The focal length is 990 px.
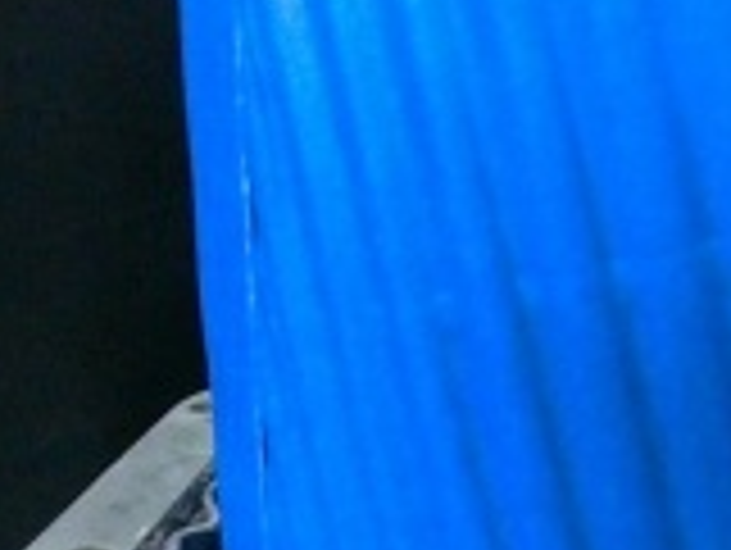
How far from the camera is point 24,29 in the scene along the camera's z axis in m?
1.174

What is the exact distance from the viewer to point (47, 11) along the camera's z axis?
1.181m

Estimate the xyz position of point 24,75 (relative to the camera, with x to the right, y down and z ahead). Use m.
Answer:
(-0.355, -0.211, 1.186)

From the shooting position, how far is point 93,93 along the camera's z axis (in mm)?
1226

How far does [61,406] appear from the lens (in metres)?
1.304

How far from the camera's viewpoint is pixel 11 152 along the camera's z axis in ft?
3.939

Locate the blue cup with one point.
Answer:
[637,393]

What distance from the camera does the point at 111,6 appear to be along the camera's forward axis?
3.979 feet

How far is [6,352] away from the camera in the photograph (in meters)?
1.256

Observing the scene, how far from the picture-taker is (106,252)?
4.213 feet
